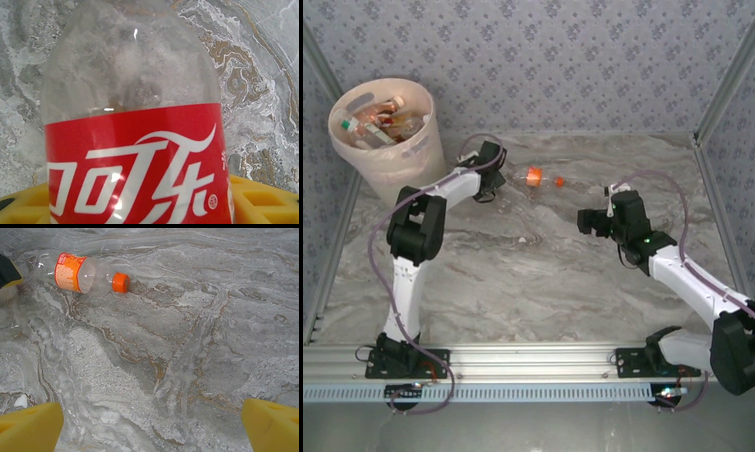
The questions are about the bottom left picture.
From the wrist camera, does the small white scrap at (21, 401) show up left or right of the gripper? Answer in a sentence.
In this image, the small white scrap at (21, 401) sits on the gripper's left.
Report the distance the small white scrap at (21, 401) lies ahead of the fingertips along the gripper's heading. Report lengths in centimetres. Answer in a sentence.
The remaining forward travel before the fingers are even with the small white scrap at (21, 401) is 12.4 cm.
